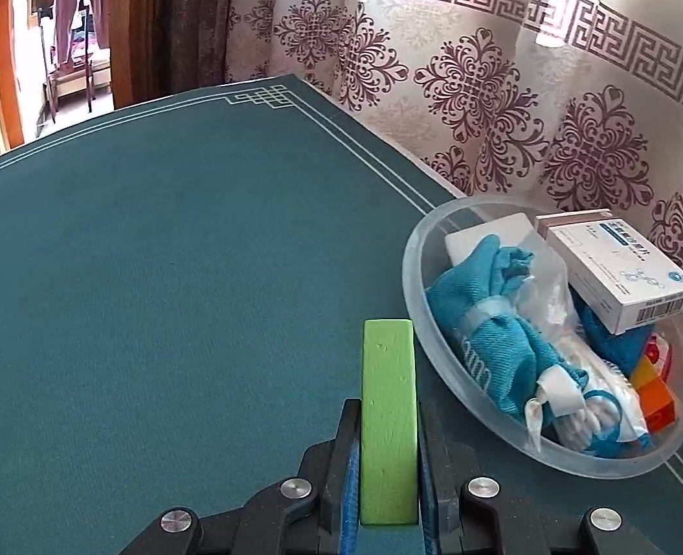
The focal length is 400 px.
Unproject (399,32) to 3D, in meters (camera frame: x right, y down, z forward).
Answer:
(0.054, -0.269, 0.375)

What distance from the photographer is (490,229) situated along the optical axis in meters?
0.250

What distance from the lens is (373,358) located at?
0.110 meters

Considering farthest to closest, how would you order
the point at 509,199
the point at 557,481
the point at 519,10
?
1. the point at 519,10
2. the point at 509,199
3. the point at 557,481

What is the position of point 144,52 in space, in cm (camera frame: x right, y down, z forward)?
(-41.1, -45.3, 64.1)

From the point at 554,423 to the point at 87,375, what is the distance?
0.253m

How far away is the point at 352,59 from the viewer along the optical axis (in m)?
0.422

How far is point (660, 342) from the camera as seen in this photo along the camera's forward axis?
0.696 ft

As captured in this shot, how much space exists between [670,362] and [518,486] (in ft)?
0.504

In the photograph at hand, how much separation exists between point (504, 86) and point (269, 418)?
0.297 meters

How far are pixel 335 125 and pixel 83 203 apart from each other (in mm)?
265

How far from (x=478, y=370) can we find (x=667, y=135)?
277mm

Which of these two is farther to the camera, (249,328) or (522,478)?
(249,328)

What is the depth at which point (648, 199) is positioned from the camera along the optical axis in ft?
0.902

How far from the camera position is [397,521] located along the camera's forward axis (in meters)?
0.084

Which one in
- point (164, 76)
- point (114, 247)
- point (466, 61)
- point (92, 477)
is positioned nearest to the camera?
point (92, 477)

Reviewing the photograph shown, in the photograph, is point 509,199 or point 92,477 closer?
point 92,477

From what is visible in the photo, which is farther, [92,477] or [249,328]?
[249,328]

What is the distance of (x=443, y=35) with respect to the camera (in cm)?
37.9

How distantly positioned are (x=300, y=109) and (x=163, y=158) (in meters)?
0.174

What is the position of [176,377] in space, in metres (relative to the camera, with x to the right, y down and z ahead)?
(-0.088, 0.051, 0.193)

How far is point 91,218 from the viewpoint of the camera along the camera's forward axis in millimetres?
270

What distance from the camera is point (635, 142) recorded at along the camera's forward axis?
27.0cm
